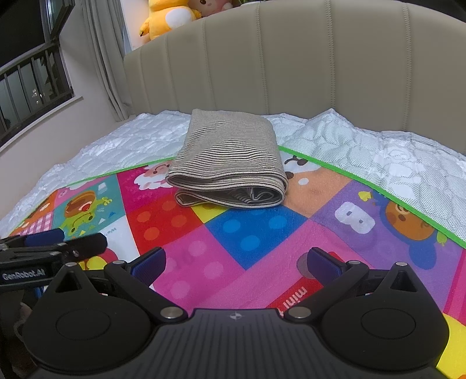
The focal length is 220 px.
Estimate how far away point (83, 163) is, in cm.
58.5
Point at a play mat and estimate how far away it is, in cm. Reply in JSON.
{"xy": [233, 242], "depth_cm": 25.5}
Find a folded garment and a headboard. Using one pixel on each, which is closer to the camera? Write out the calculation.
Folded garment: at (230, 166), depth ~ 29.2 cm
Headboard: at (291, 64), depth ~ 44.4 cm
Depths: 29.2 < 44.4
Closer: folded garment
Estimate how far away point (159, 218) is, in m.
0.30
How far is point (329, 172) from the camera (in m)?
0.31
